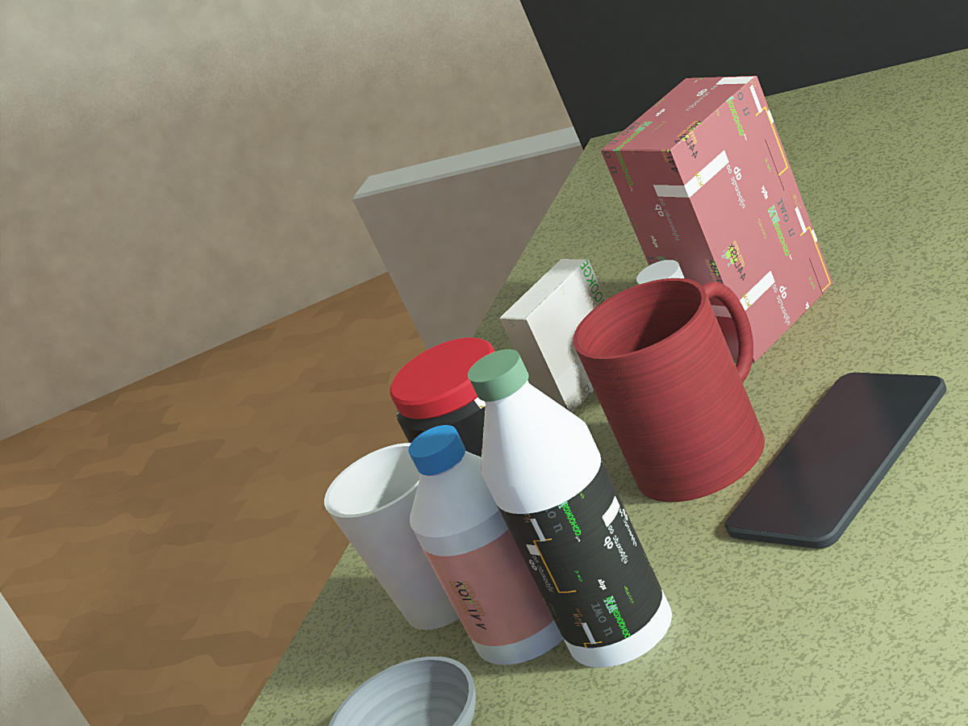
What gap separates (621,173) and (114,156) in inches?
101.34

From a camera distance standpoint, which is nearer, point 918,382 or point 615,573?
point 615,573

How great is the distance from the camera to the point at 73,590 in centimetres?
316.7

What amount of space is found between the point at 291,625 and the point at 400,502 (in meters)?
1.76

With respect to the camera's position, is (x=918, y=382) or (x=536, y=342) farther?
(x=536, y=342)

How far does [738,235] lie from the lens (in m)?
1.21

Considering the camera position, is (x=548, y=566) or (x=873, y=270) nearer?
(x=548, y=566)

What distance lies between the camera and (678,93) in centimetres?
124.0

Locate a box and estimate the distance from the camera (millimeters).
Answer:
(553, 329), 1262 millimeters

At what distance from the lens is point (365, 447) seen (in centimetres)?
317.4

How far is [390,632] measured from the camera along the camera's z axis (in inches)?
44.94

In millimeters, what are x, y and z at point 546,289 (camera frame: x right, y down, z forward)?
(44, -52, 1269)

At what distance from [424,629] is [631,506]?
6.03 inches

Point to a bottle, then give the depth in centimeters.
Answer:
[476,553], 102.1 centimeters

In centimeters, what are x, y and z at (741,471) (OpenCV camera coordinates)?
(16.1, 6.8, 112.7)

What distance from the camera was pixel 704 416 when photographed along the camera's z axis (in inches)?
43.41

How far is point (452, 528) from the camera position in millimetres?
1016

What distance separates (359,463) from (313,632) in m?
0.13

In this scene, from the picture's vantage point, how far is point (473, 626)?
105.6cm
